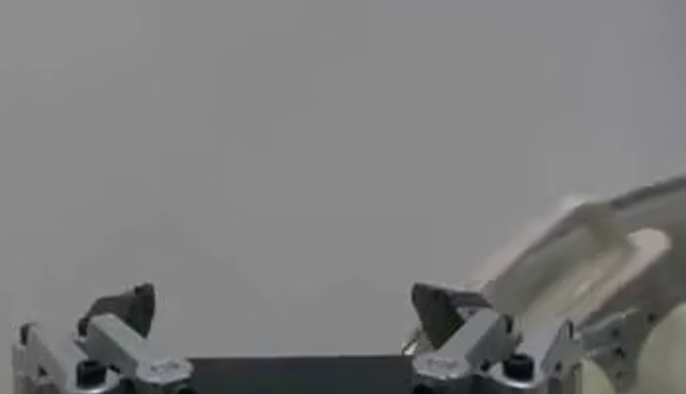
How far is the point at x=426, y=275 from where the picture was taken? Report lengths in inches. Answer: The depth is 25.2 inches.
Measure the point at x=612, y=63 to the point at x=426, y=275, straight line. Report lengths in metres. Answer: Straight line: 0.306 metres.
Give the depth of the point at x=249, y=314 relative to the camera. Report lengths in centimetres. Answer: I'd say 57.5 centimetres.
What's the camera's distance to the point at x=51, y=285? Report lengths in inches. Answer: The point at x=51, y=285 sits about 20.4 inches away.
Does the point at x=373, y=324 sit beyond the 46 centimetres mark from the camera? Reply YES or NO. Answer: YES
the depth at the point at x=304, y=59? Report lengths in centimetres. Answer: The point at x=304, y=59 sits about 61.5 centimetres away.
